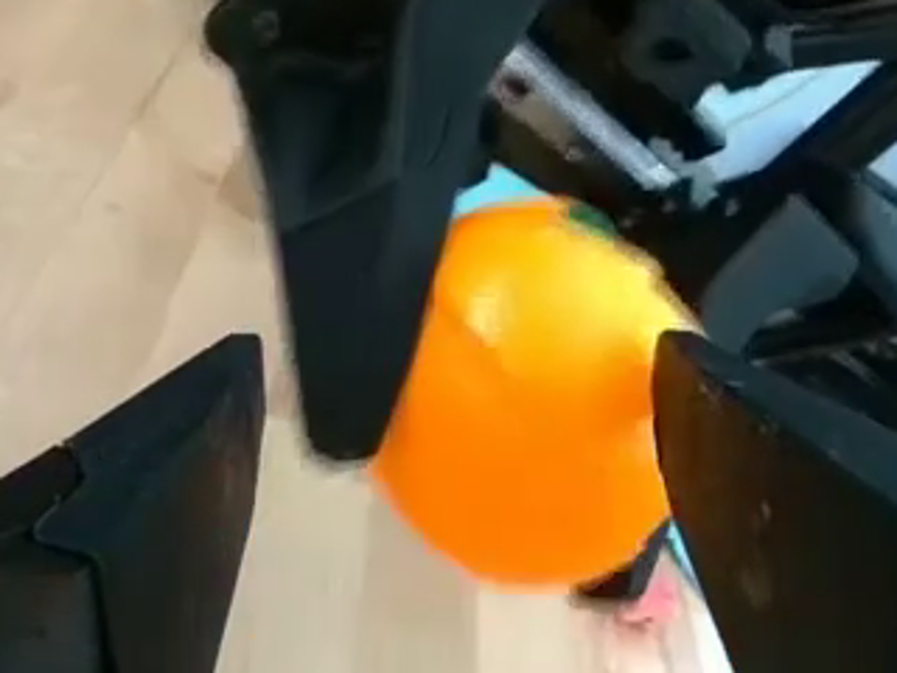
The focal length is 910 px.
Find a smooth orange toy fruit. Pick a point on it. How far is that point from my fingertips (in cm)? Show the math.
Where the fingertips would meet: at (437, 369), depth ≈ 11.0 cm
Smooth orange toy fruit: at (517, 458), depth ≈ 11.9 cm
Ahead = object depth − fingertip depth = 11.9 − 11.0 = 0.9 cm
Right of the fingertips ≈ 1.1 cm
Down from the fingertips ≈ 1.3 cm
Total distance = √(ahead² + right² + down²) = √(0.9² + 1.1² + 1.3²) = 1.9 cm
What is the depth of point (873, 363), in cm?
71.4
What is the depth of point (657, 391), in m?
0.087
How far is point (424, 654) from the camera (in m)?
0.294
